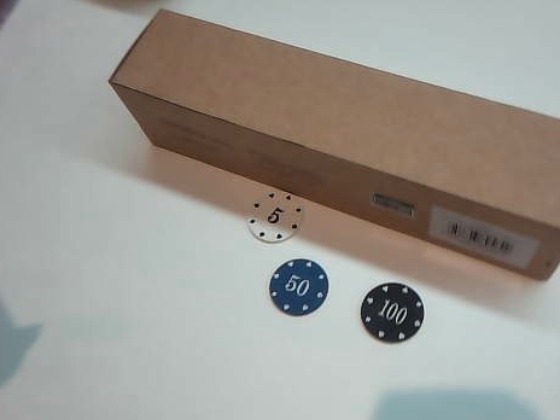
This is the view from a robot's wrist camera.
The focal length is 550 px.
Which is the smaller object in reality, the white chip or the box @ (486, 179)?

white chip

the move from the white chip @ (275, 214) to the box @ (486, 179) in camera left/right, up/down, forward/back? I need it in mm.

right by 117, up by 10 and back by 85

